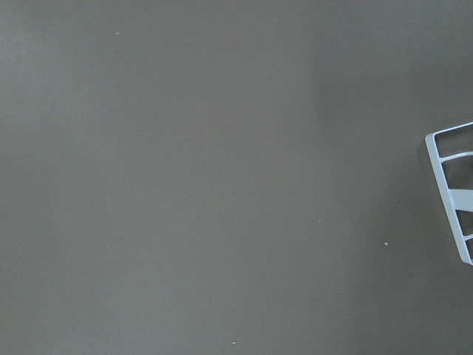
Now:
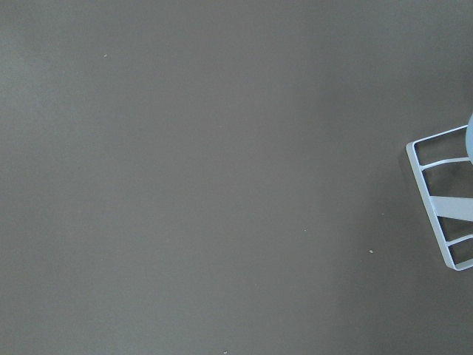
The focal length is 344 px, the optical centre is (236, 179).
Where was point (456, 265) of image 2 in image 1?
[472, 260]
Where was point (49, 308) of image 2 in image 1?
[55, 295]
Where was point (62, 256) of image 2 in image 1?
[70, 242]
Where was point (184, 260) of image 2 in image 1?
[195, 249]
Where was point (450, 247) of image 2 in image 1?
[467, 241]
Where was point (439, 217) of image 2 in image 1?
[457, 211]
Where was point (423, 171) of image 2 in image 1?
[443, 163]
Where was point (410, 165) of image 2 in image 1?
[429, 157]
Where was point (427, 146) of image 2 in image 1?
[447, 138]
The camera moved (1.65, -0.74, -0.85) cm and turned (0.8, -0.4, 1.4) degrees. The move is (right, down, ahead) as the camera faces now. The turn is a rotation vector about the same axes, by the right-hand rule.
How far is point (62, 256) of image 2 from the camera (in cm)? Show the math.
In image 1: (70, 242)
Lens distortion: small
Corrected for the turn = (70, 242) rotated by (-0.8, 0.4, -1.4) degrees = (74, 251)
Parallax in x = 74 - 62 = 12 px
Pixels from centre = 74 - 236 = -162 px
Depth = (focal length * move right - pixels from centre * move ahead) / parallax = (344 * 1.65 - (-162) * (-0.85)) / 12 = (567.6 - 137.7) / 12 = 429.9 / 12 = 35.8 cm
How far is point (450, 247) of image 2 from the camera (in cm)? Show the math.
In image 1: (467, 241)
Lens distortion: small
Corrected for the turn = (467, 241) rotated by (-0.8, 0.4, -1.4) degrees = (473, 241)
Parallax in x = 473 - 450 = 23 px
Pixels from centre = 473 - 236 = 237 px
Depth = (focal length * move right - pixels from centre * move ahead) / parallax = (344 * 1.65 - 237 * (-0.85)) / 23 = (567.6 - (-201.45)) / 23 = 769.05 / 23 = 33.4 cm
